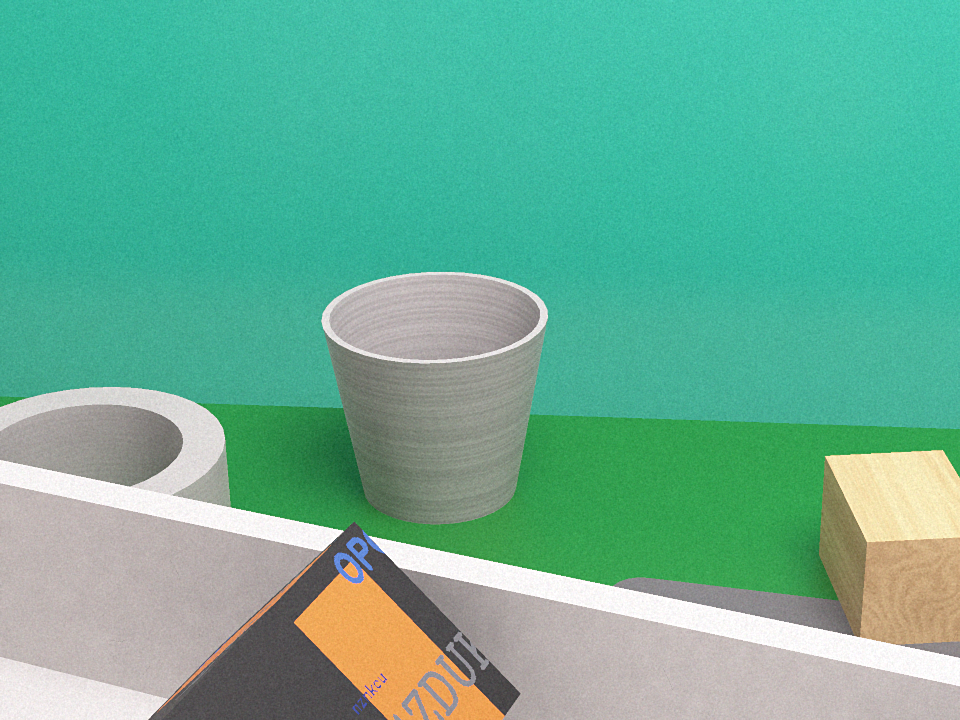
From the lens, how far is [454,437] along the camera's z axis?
2.497 feet

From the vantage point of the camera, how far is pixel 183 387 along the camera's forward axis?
39.40 inches

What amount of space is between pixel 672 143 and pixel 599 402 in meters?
0.139

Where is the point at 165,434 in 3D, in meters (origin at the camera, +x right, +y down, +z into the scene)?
(-0.123, 0.029, 0.772)

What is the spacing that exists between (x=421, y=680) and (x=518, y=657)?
60 mm

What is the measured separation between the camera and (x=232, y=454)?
0.842 m

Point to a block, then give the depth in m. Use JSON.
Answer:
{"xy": [894, 544], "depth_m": 0.683}

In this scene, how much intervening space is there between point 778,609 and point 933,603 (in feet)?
0.190

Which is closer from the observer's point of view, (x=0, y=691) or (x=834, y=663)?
(x=834, y=663)

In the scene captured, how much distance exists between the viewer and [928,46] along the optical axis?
884mm

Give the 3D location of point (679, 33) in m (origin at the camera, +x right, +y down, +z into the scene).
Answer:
(0.090, -0.148, 0.895)

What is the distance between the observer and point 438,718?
54.8 cm

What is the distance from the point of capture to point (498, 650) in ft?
1.994

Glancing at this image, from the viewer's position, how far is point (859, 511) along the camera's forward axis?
0.701 meters

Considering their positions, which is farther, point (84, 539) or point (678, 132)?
point (678, 132)

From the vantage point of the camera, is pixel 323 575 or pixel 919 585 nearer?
pixel 323 575

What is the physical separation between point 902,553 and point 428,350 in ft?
0.757

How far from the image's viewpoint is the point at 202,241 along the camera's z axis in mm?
965
